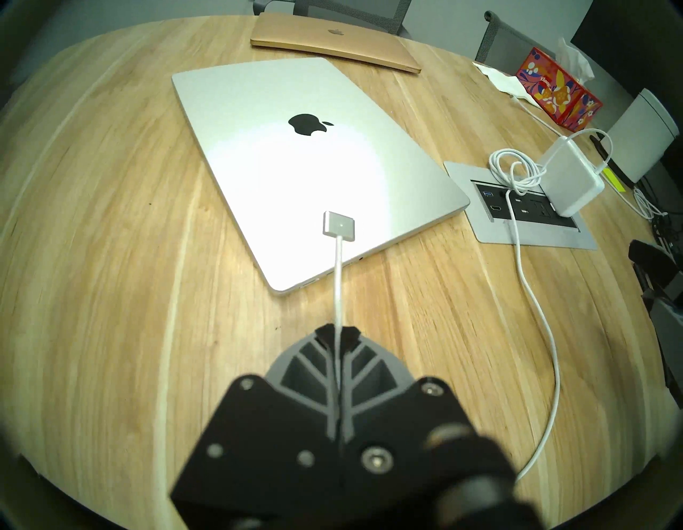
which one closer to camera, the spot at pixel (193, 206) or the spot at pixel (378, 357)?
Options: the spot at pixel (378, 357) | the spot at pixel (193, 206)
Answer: the spot at pixel (378, 357)
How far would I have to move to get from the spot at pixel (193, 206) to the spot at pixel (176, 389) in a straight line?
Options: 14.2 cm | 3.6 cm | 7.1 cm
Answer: 14.2 cm
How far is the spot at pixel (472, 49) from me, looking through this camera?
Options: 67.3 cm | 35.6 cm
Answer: 67.3 cm
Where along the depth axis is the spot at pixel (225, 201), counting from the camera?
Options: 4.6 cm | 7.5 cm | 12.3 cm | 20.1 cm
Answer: 20.1 cm
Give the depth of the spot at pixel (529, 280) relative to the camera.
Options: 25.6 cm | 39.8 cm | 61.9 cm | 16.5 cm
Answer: 25.6 cm
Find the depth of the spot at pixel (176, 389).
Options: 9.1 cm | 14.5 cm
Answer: 14.5 cm
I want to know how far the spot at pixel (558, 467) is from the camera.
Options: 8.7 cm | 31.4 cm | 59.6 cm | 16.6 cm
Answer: 16.6 cm
